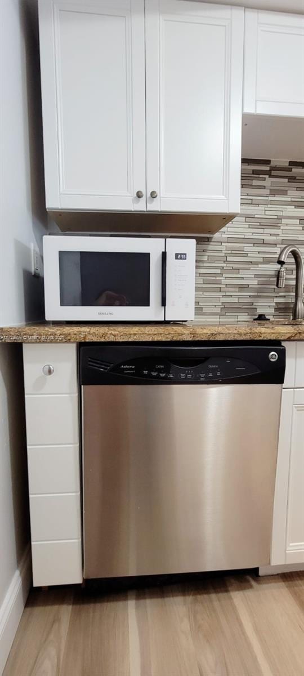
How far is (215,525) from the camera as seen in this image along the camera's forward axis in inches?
43.1

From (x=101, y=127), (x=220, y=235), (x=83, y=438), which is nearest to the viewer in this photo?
(x=83, y=438)

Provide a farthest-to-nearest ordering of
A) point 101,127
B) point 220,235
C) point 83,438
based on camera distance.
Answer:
point 220,235, point 101,127, point 83,438

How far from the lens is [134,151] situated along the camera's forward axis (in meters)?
1.20

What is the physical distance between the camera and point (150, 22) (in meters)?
1.16

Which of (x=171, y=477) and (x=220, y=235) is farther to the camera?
(x=220, y=235)

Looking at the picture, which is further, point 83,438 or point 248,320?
point 248,320

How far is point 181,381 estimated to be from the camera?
101 centimetres

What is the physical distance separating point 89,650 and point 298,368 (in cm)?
104

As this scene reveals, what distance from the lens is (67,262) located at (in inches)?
43.3

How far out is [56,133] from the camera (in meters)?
1.16

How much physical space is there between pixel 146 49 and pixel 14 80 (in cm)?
47

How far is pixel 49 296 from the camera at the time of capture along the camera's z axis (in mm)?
1092

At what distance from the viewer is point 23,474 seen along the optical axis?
1.19 metres

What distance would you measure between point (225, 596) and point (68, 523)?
1.98ft

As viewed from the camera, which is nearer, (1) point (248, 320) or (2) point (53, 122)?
(2) point (53, 122)

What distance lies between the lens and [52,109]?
1.15 m

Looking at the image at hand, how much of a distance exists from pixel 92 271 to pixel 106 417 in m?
0.48

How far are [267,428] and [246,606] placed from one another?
0.60 m

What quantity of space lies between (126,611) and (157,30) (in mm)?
1964

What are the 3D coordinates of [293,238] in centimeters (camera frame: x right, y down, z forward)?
(73, -51, 170)

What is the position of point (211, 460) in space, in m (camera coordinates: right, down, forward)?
(0.19, 0.39, 1.05)

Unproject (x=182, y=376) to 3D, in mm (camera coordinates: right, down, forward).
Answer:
(93, 115, 1004)
